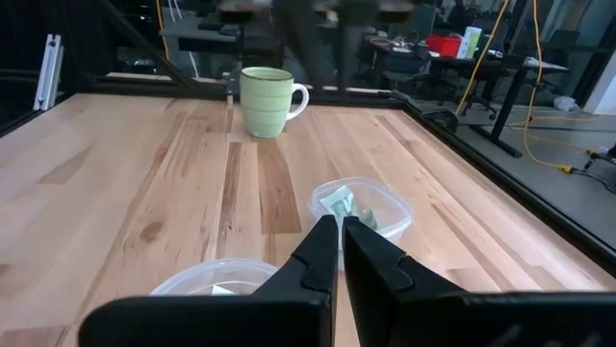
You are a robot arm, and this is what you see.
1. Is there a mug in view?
yes
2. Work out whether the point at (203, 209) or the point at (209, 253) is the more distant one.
point at (203, 209)
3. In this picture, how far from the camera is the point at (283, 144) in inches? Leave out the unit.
20.9
